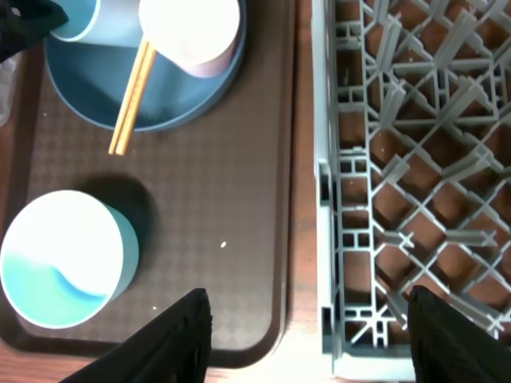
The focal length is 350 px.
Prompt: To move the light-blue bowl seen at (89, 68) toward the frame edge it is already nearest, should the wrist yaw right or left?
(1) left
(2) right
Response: 2

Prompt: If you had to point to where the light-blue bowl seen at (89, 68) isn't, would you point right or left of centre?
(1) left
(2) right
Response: 2

